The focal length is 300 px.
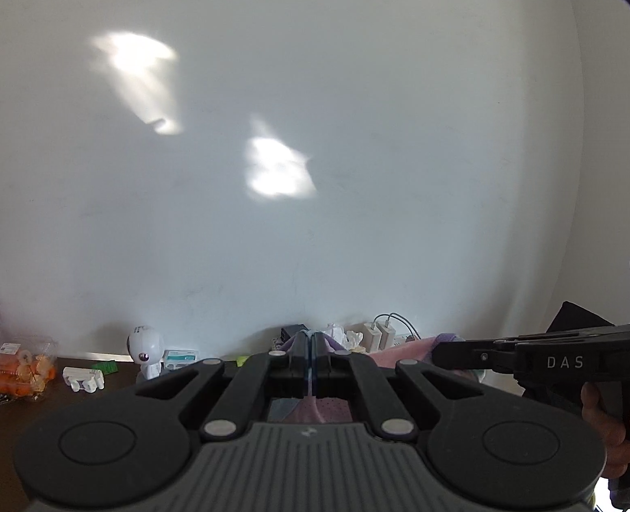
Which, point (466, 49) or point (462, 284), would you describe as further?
point (462, 284)

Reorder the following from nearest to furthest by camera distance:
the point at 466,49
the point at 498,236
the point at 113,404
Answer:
the point at 113,404 → the point at 466,49 → the point at 498,236

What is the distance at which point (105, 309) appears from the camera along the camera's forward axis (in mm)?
568

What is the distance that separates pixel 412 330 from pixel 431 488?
82.5cm

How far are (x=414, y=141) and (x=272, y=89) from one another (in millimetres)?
332

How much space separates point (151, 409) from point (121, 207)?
59.1 cm

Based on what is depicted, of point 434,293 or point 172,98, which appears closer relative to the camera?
point 172,98

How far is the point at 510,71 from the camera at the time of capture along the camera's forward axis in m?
0.635

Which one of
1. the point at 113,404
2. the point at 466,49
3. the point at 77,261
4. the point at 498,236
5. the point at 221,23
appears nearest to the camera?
the point at 113,404

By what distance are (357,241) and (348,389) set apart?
59.7 centimetres

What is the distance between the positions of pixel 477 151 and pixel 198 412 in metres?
0.832

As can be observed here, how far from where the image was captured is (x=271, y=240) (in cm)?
62.7

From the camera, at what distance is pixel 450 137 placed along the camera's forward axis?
654 millimetres

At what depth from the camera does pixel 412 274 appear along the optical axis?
75.2 centimetres

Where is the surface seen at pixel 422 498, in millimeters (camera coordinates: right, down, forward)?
(18, 41, 37)

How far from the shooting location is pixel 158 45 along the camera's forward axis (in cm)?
43.1

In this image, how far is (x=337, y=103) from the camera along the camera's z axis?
0.566 m

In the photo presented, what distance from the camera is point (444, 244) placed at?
74.8 cm

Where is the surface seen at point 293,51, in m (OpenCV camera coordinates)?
(-0.042, -0.406, 0.507)

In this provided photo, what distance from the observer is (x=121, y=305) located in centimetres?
57.7

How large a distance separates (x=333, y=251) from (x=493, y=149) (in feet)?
1.735

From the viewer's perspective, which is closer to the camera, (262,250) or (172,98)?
(172,98)

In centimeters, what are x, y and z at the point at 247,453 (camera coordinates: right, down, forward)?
(-1.3, 3.8, 4.9)
